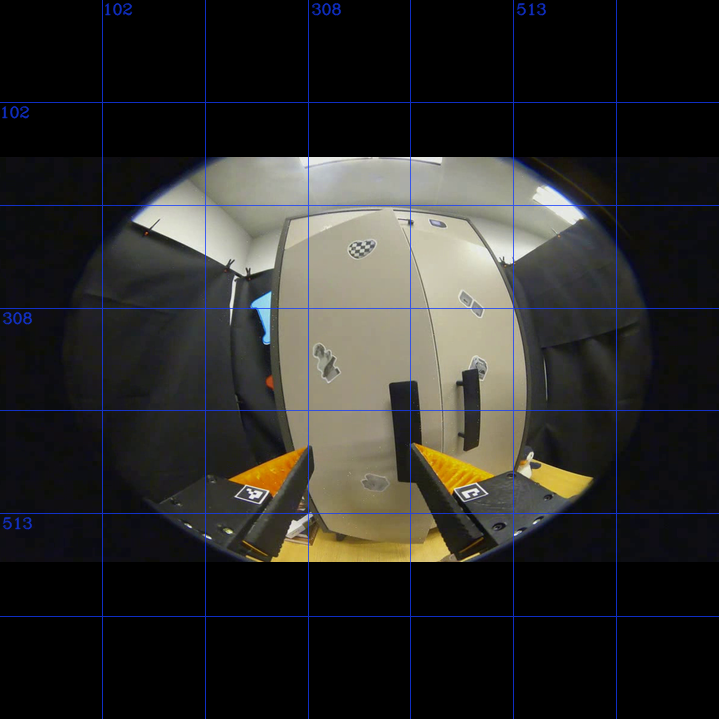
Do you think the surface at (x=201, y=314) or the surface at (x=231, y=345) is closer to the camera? surface at (x=201, y=314)
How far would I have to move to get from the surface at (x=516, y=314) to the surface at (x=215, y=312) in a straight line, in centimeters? 111.7
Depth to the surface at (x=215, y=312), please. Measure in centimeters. 71.6
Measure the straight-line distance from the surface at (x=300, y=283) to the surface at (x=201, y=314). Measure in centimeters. 70.6
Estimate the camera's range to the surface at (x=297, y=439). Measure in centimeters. 28.2
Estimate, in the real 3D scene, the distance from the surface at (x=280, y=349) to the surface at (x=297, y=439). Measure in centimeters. 17.2
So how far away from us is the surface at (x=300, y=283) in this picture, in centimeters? 29.1
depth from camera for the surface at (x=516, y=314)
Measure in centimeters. 28.3
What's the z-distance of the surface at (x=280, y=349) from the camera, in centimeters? 30.2
